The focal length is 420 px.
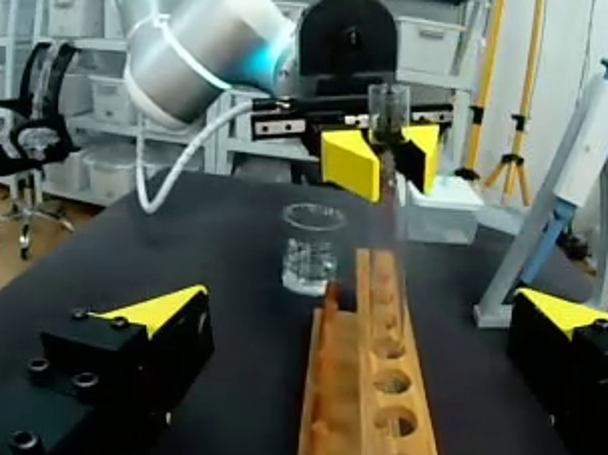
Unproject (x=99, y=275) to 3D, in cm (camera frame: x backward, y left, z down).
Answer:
(-42.8, 22.5, 6.1)

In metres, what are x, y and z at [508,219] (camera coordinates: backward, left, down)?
(-0.607, -0.316, -0.004)

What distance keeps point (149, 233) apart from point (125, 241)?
40 millimetres

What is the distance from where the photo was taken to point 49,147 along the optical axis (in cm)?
169.4

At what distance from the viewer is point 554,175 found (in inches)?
13.29

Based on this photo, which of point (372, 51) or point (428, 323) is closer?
point (372, 51)

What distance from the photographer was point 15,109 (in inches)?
70.04

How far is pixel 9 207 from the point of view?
2132 millimetres

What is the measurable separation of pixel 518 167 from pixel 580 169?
1841mm

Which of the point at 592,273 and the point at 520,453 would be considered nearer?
the point at 520,453

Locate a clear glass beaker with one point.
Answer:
(312, 249)

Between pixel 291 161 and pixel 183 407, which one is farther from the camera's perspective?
pixel 291 161

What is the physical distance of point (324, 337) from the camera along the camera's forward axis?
33.1 centimetres

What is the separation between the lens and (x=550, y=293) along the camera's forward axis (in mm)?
461

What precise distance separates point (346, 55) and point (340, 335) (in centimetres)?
23.5

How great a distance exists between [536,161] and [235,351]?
8.161 ft

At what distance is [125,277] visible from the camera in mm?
436

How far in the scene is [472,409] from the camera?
0.298 m
